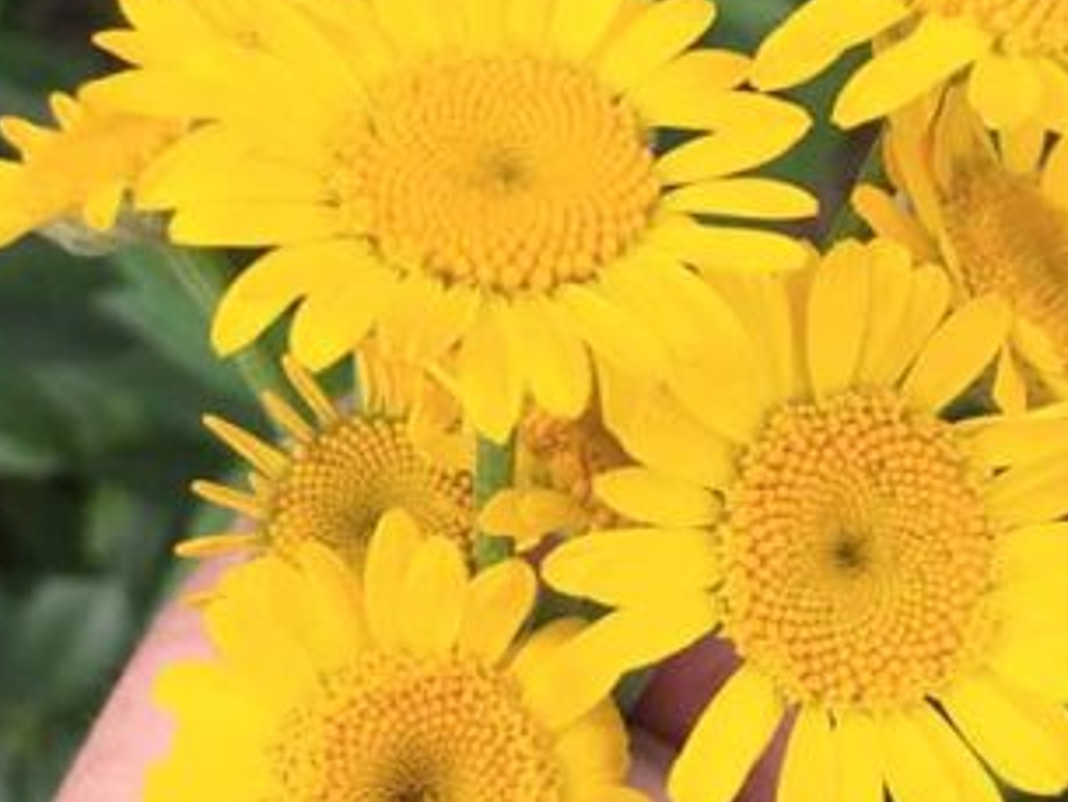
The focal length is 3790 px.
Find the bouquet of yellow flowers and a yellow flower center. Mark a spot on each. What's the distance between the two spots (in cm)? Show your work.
Bouquet of yellow flowers: at (670, 351), depth ~ 24.9 cm
Yellow flower center: at (856, 551), depth ~ 25.6 cm
Difference in the image plane ~ 1.9 cm
Depth difference = 25.6 - 24.9 = 0.7 cm
Total distance = sqrt(difference in the image plane**2 + depth difference**2) = sqrt(1.9**2 + 0.7**2) = 2.0 cm
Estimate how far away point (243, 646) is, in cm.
25.6
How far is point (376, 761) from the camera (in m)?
0.261
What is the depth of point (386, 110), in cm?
25.2
